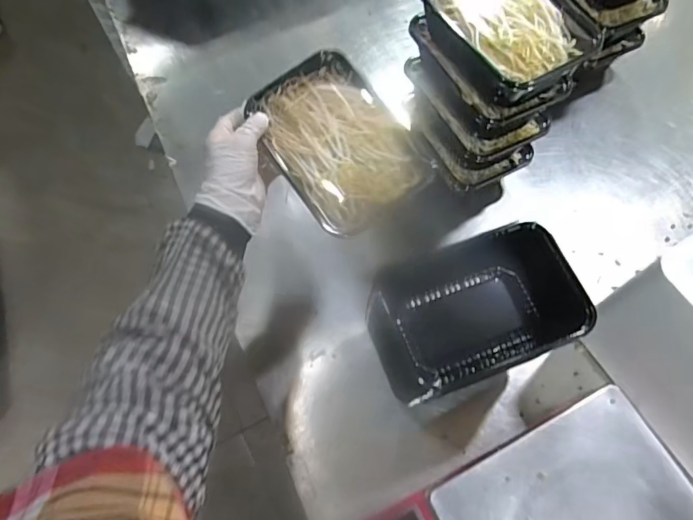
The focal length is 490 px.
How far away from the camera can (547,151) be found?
75.2 centimetres

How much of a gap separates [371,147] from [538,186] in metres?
0.361

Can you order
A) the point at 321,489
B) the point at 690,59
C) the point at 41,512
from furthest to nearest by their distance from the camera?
the point at 690,59, the point at 321,489, the point at 41,512

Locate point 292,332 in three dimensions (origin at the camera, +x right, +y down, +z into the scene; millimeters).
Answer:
(-69, 92, 627)

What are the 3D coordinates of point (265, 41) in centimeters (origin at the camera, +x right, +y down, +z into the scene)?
(-14.1, -38.0, 85.9)

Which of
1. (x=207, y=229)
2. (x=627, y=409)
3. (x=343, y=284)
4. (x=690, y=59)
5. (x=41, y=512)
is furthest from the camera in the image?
(x=690, y=59)

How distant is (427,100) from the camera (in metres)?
0.638

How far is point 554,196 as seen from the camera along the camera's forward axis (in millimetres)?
720

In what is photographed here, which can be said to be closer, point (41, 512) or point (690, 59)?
point (41, 512)

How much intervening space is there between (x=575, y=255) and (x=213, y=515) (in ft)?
3.631

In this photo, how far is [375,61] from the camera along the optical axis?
0.835 metres

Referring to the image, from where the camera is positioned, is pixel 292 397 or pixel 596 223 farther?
pixel 596 223

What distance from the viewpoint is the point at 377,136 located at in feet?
1.581

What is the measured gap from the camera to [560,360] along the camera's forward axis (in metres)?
0.616

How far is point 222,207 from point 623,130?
659 mm

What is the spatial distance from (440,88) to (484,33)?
121mm

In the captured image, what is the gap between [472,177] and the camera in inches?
25.58

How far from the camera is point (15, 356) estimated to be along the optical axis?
1.526 meters

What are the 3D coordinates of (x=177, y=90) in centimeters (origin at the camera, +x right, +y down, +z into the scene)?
(-27.0, -27.0, 79.0)

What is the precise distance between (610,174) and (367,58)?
1.410 feet

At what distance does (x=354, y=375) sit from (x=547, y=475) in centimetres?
23.8

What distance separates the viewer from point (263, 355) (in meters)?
0.613

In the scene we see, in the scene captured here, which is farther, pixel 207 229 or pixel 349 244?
pixel 349 244
